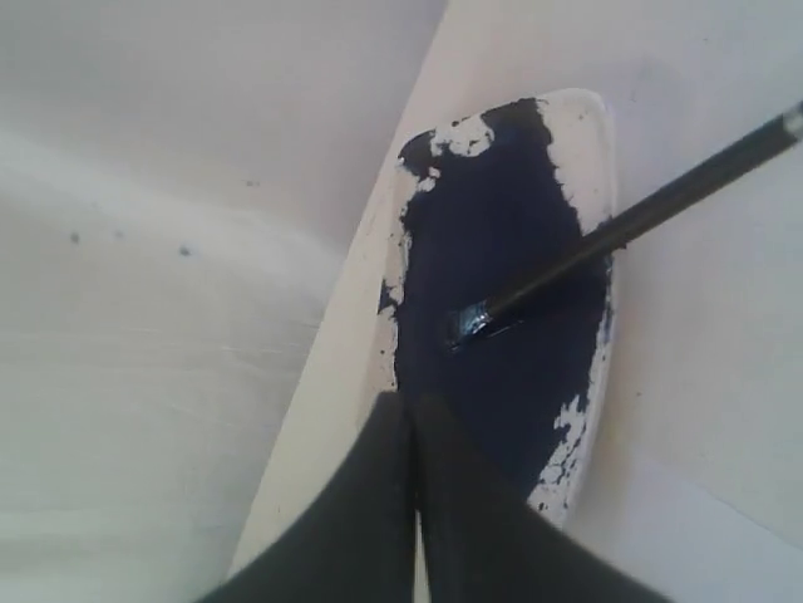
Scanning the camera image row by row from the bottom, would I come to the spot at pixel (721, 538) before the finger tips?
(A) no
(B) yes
B
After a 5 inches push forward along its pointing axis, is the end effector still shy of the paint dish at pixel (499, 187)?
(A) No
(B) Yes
B
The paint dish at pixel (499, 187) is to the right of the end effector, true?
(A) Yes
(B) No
A
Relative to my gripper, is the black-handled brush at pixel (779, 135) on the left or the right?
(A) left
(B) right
B
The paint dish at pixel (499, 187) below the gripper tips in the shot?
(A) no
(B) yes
A
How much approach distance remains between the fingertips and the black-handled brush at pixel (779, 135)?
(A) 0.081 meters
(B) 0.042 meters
A
